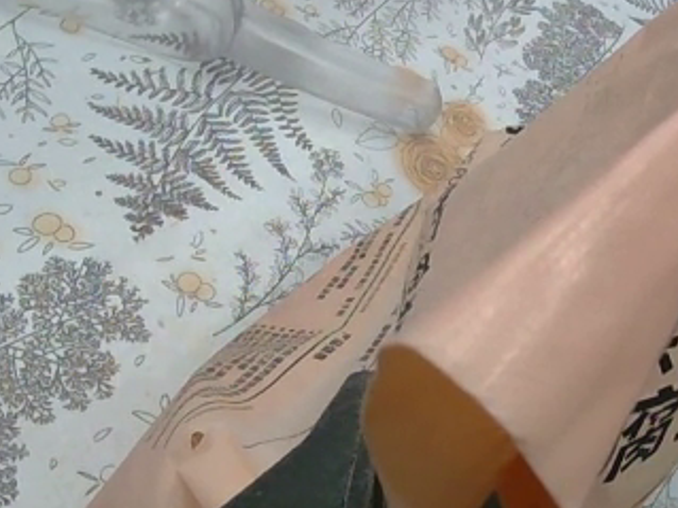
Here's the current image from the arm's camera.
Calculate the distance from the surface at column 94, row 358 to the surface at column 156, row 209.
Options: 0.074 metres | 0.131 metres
0.074 metres
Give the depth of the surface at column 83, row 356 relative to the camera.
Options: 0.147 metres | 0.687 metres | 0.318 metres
0.318 metres
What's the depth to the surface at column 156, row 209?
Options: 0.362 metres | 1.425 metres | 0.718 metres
0.362 metres
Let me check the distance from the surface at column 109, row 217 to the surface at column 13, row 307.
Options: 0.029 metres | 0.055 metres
0.055 metres
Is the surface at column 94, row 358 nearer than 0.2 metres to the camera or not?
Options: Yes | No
No
